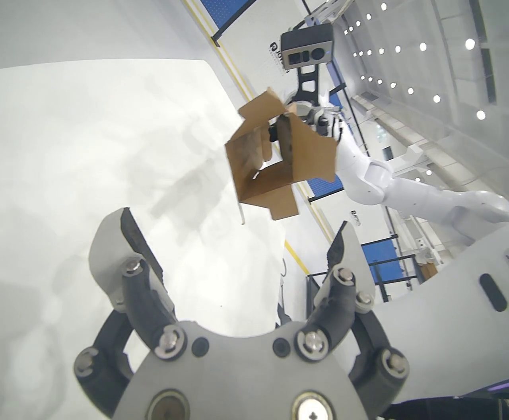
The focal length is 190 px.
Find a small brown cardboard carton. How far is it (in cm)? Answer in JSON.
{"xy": [308, 153], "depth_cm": 18.6}
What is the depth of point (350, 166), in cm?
43.5
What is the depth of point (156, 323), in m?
0.06
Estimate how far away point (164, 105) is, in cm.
36.0
